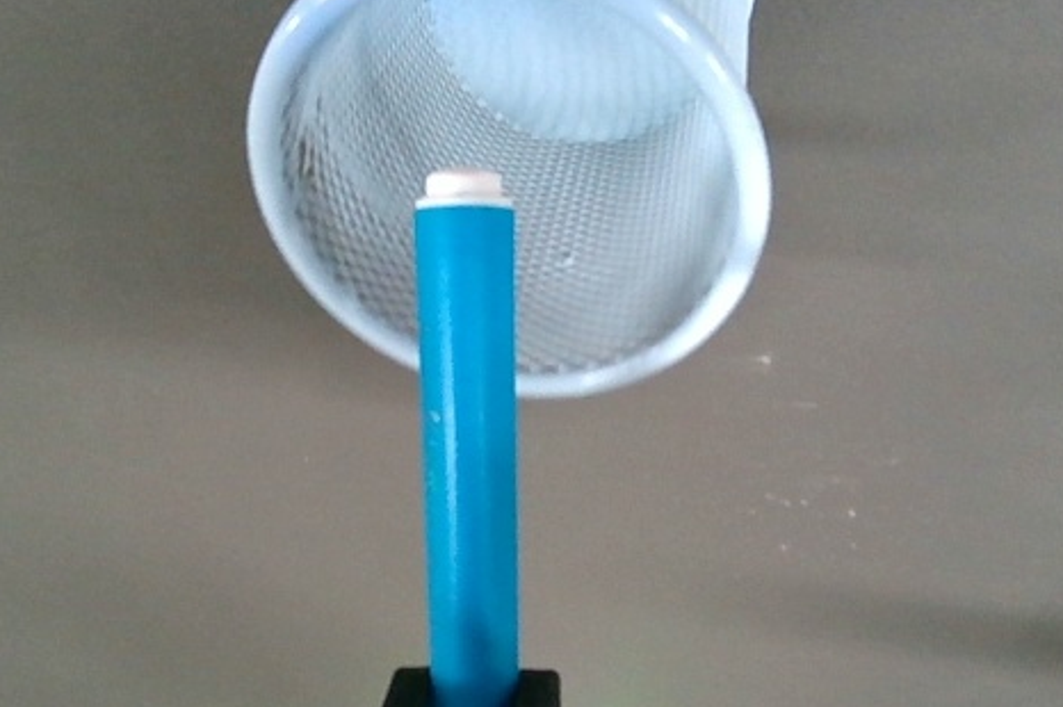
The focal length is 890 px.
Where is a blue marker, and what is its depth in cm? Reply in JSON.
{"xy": [466, 215], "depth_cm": 12.7}
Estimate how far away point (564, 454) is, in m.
0.35
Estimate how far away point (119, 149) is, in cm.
28.1
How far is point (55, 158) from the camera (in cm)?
28.7
